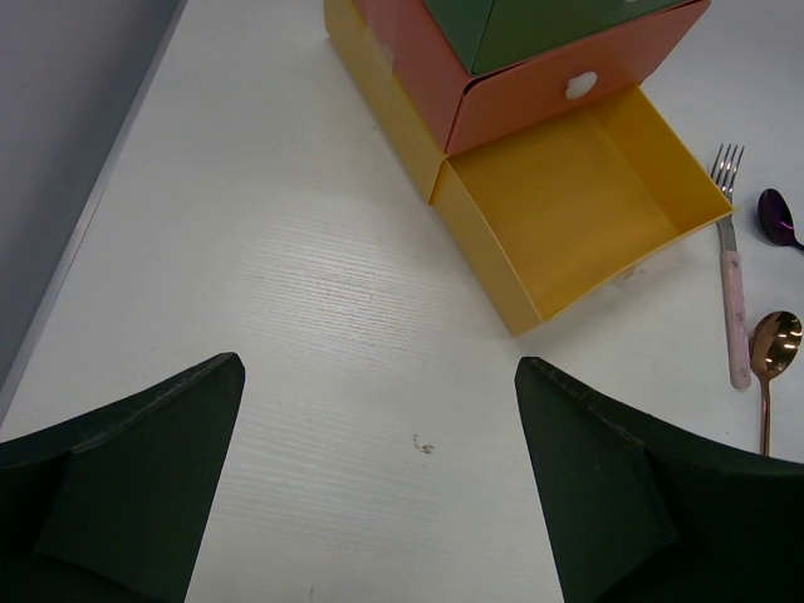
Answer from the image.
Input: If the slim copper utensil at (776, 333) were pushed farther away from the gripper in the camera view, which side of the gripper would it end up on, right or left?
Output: right
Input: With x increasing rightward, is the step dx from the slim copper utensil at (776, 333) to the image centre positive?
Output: no
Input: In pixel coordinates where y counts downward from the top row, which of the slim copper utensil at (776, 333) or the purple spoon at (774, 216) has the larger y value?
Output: the slim copper utensil
